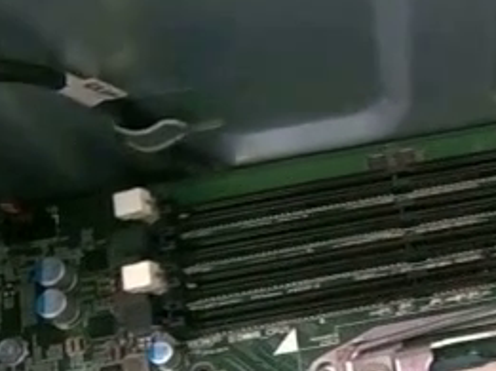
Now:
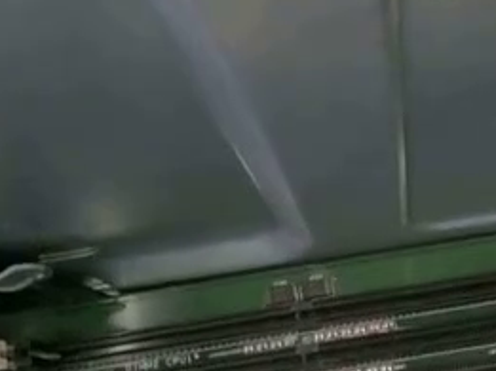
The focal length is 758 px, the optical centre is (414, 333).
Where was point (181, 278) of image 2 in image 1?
[290, 154]
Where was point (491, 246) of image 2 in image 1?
out of view
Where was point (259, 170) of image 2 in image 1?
[387, 5]
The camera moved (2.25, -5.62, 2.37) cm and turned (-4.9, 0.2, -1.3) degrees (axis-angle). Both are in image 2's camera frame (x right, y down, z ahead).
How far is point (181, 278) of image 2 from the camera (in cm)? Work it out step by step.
In image 1: (290, 154)
Lens distortion: small
With the camera's turn undone = (290, 154) rotated by (4.9, -0.2, 1.3) degrees = (289, 81)
Disparity in y = 81 - 278 = -197 px
Pixels from centre = 81 - 333 = -252 px
Depth = (focal length · move down - pixels from centre · move ahead) / disparity = (758 · (-5.62) - (-252) · 2.37) / (-197) = (-4259.96 - (-597.24)) / (-197) = -3662.72 / (-197) = 18.6 cm
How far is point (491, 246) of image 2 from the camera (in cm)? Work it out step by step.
In image 1: out of view, so can't triangulate
Estimated depth ≈ 18.4 cm
